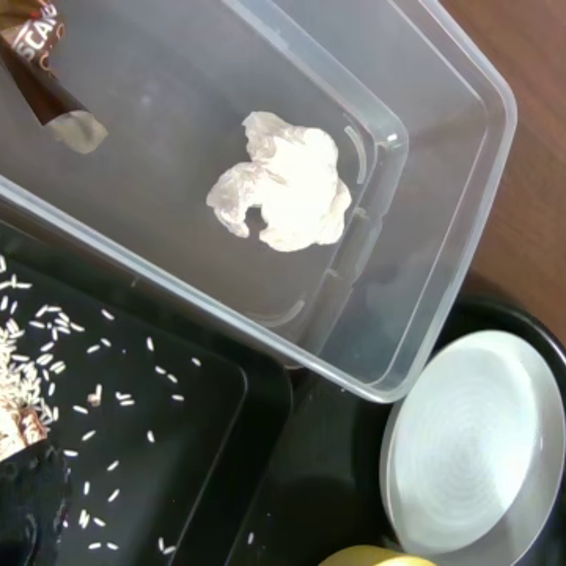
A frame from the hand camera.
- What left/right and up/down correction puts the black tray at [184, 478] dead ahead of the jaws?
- Left 7.5 cm and down 15.1 cm
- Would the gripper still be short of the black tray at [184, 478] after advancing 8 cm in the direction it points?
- Yes
